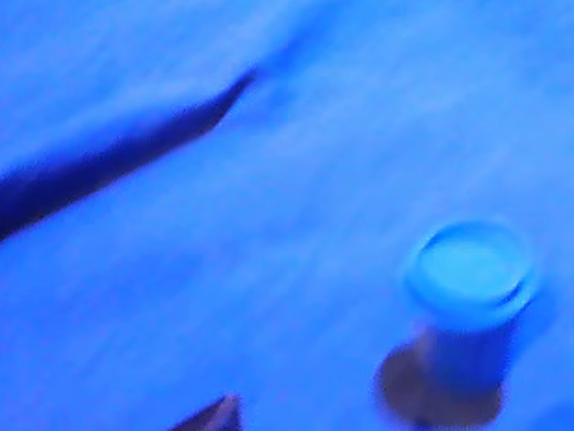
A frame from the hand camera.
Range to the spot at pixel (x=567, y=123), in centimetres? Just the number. 31.8
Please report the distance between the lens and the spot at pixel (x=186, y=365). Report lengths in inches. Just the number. 9.6
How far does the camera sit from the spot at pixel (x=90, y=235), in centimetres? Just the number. 28.2
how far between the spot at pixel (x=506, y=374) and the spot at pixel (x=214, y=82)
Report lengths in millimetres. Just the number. 164
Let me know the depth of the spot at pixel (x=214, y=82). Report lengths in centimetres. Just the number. 33.2
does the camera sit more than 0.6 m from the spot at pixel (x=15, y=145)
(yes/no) No
